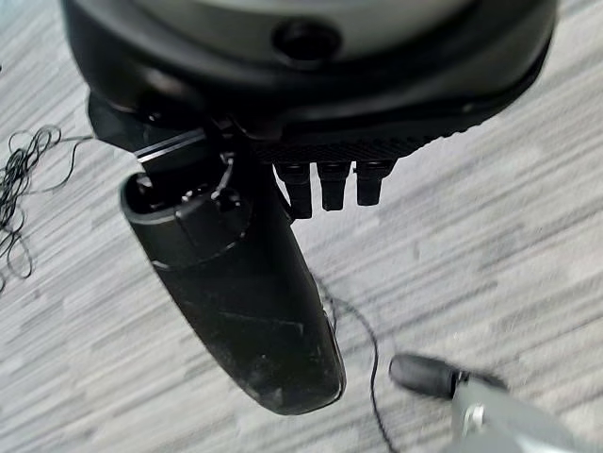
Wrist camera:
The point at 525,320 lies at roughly 21 inches from the camera.
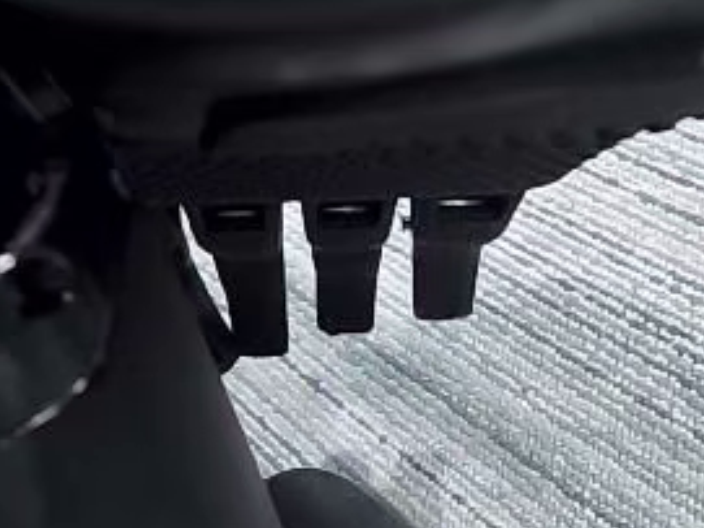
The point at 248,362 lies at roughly 12 inches from the camera.
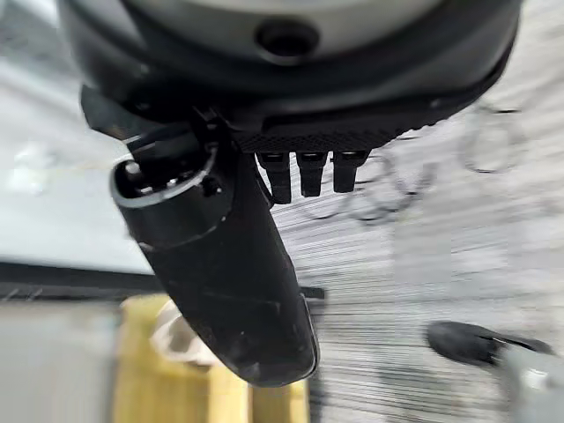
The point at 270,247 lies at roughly 3 inches from the camera.
